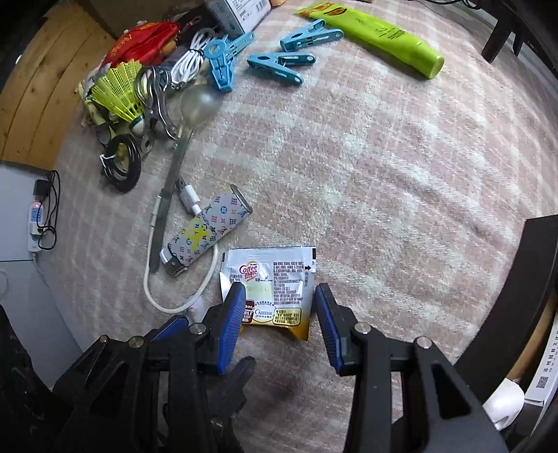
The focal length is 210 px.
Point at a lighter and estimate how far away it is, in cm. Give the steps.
Pixel: (229, 208)
Edge pixels: (192, 218), (214, 244)
Size in pixels = sqrt((214 - 192)^2 + (244 - 218)^2) = 34 px
Real size: about 2.3 cm
Depth = focal length * real size / size in pixels = 210 * 2.3 / 34 = 14.2 cm
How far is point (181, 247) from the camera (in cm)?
14.0
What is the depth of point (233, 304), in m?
0.099
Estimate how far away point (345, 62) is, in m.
0.123
